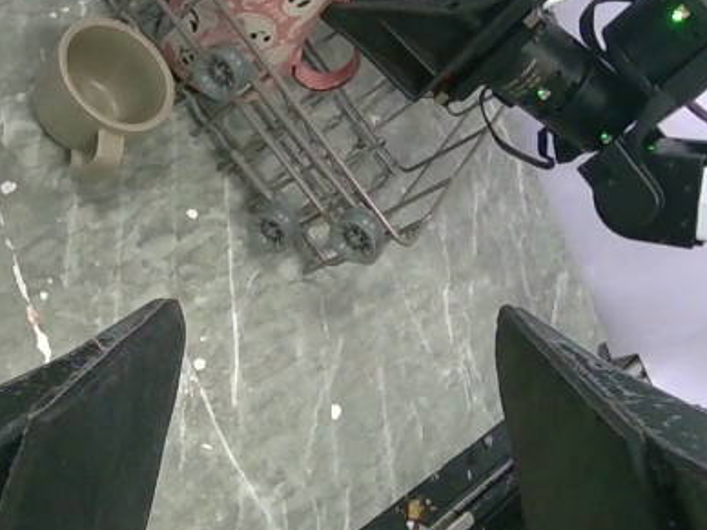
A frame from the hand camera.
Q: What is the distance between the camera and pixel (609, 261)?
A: 82.7 cm
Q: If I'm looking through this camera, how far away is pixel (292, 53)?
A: 44.7 cm
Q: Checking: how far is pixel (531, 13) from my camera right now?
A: 39.4 cm
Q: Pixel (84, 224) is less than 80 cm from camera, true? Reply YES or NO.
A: YES
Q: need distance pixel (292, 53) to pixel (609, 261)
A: 52.2 cm
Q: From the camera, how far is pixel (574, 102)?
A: 45.8 cm
